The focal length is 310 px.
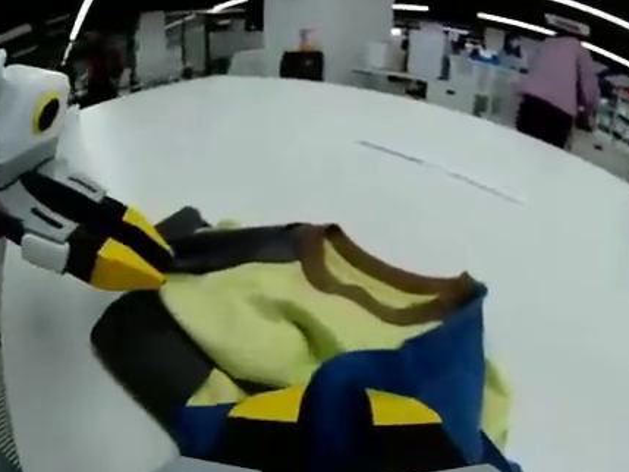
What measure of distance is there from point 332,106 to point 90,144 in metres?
0.640

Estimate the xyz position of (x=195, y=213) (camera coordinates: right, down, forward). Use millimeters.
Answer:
(-114, -22, 283)

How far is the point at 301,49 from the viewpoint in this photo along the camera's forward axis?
255.8 cm

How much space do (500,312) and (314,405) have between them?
17.9cm

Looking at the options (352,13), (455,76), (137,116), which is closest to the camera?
(137,116)

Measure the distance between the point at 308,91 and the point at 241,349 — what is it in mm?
1050

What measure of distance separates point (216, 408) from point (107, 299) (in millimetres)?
149

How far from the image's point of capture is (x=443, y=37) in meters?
1.908

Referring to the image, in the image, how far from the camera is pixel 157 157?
0.469 metres

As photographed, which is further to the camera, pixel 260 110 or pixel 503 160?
pixel 260 110

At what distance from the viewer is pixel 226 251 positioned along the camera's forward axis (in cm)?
23.4

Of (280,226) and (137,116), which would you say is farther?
(137,116)

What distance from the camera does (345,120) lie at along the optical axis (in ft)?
2.161

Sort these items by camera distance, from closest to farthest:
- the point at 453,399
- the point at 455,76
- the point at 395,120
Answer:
the point at 453,399
the point at 395,120
the point at 455,76

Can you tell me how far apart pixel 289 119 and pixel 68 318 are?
591 mm

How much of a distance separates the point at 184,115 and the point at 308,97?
0.390 metres

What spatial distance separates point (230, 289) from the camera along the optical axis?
0.657 feet

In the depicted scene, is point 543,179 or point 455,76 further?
point 455,76

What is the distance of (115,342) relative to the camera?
160mm

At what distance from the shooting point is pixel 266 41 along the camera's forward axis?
9.430 feet

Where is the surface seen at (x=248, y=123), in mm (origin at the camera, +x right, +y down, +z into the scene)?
(-143, -241, 629)

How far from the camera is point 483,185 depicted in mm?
402

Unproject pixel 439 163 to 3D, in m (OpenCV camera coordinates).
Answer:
(0.198, -0.117, 0.460)
